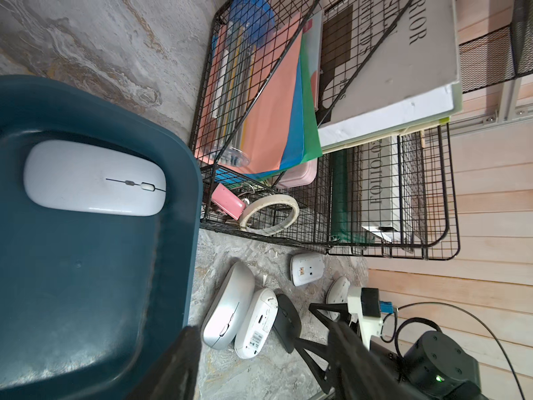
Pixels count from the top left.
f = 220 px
> If I drag the tape roll straight away from the white mouse seen at (78, 177), which way does it move in the image, left or right? Return JSON.
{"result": "right"}
> If image x increased to the left instead, would the x of the white mouse seen at (78, 177) minus the x of the tape roll be positive or negative? Return JSON.
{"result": "positive"}
> Sorting items by how far they are from the camera, farthest first, does the white mouse seen at (78, 177) come after the tape roll? Return JSON.
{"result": "yes"}
> Would the tape roll lead if the white mouse seen at (78, 177) and the tape roll got reeled in toward the camera together? Return JSON.
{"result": "no"}
